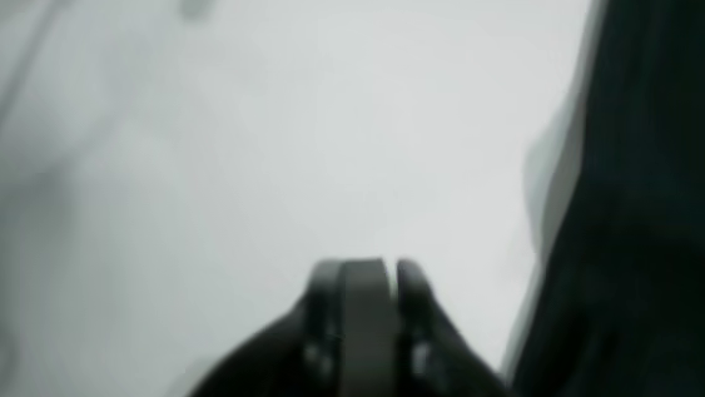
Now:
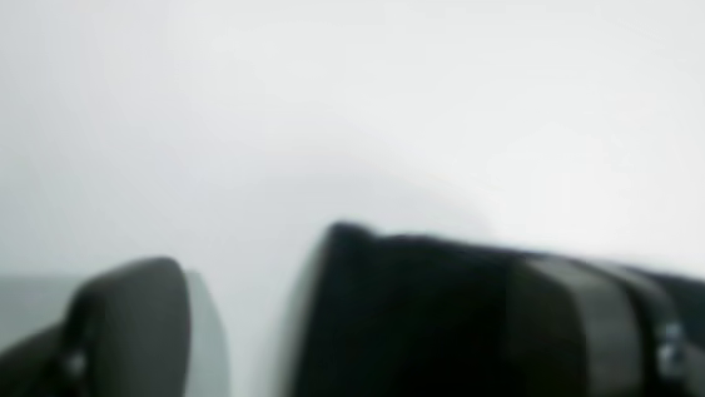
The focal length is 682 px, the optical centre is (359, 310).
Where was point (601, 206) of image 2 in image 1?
out of view
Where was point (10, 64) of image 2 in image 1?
out of view
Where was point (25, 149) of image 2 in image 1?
out of view
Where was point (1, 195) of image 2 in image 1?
out of view
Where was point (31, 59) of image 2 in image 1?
out of view
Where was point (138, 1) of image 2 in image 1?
out of view
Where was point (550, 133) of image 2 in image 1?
out of view
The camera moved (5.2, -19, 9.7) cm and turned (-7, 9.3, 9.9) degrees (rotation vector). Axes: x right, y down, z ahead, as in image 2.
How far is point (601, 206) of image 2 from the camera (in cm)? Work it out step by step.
Same point in image 1: out of view, so can't triangulate
Estimated depth ≈ 11.7 cm
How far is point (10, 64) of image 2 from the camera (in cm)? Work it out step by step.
Same point in image 1: out of view, so can't triangulate
Estimated depth ≈ 11.6 cm
